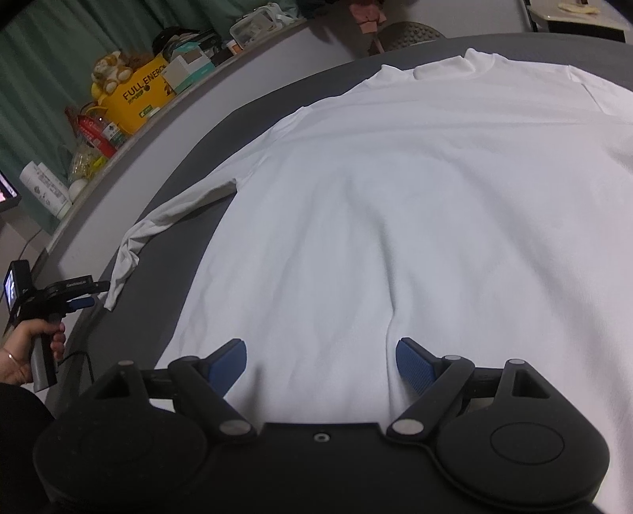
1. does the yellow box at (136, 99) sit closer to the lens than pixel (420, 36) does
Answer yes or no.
yes
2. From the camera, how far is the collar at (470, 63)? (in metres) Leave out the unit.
0.275
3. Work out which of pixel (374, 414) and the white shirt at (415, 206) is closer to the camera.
pixel (374, 414)
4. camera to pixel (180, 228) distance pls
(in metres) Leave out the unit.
0.401
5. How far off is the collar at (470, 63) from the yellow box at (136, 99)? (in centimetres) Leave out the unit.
115.6
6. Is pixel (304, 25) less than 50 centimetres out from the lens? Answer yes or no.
no
